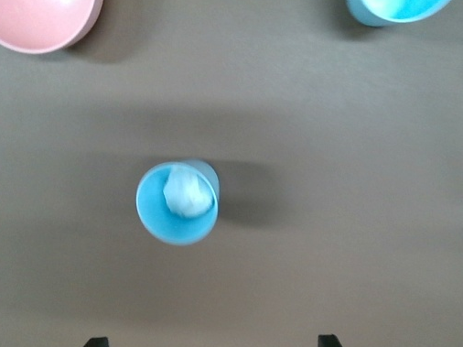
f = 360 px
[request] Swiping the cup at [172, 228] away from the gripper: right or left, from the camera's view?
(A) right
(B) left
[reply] (B) left
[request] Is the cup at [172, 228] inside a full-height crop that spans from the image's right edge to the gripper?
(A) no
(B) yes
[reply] (A) no
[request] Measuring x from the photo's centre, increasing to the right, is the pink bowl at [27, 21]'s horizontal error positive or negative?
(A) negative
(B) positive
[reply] (A) negative
